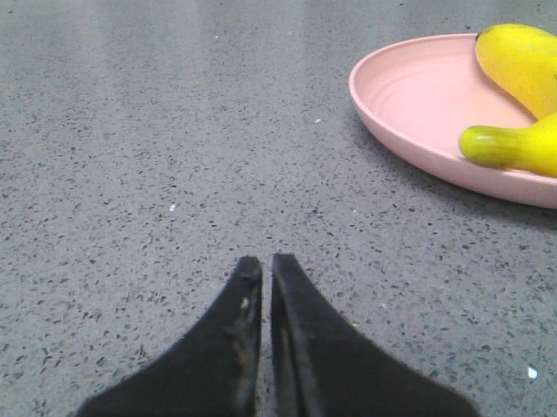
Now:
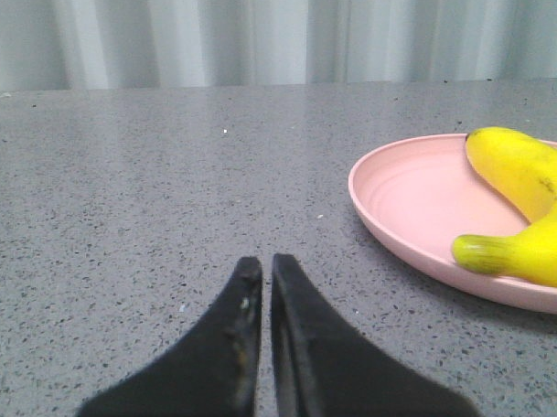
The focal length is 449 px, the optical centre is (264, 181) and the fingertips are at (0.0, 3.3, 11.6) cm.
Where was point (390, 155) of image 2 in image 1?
[396, 57]
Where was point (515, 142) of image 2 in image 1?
[530, 37]
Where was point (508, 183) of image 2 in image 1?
[519, 82]
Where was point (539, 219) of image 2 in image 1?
[548, 115]
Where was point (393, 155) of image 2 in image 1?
[398, 57]
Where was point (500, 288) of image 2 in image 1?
[508, 182]
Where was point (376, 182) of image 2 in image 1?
[379, 84]
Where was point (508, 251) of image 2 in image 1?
[520, 142]
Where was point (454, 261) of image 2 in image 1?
[460, 156]
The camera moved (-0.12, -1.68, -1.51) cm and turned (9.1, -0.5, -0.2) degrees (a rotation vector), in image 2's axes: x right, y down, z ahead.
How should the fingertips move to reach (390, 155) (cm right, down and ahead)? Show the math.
Match in image 1: (396, 57)
Lens distortion: small
Corrected for the turn = (396, 57) rotated by (-9.1, 0.5, 0.2) degrees = (397, 131)
Parallax in y = 131 - 155 = -24 px
Pixels from centre = 131 - 181 = -50 px
Depth = (focal length * move down - pixels from centre * move ahead) / parallax = (449 * (-1.68) - (-50) * (-1.51)) / (-24) = (-754.32 - 75.5) / (-24) = -829.82 / (-24) = 34.6 cm
Right of the camera = (x - centre x) * depth / focal length = (390 - 264) * 34.6 / 449 = 9.7 cm
Down from the camera = (y - centre y) * depth / focal length = (155 - 181) * 34.6 / 449 = -2.0 cm
From the fingertips = (right, down, depth) - fingertips = (9.7, -2.0, 34.6) - (0.0, 3.3, 11.6) = (9.7, -5.3, 23.0) cm
If I closed now, would that point be between the fingertips? no
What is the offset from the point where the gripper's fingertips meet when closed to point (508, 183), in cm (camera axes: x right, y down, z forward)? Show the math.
Match in image 1: (519, 82)
Lens distortion: small, but the shift is too small to rely on once the turn is undone
Depth by eye: about 30.0 cm
Right of the camera: about 16.1 cm
Down from the camera: about 0.1 cm
From the fingertips = (right, down, depth) - fingertips = (16.1, 0.1, 30.0) - (0.0, 3.3, 11.6) = (16.1, -3.2, 18.4) cm
If I closed now, would that point be between the fingertips? no
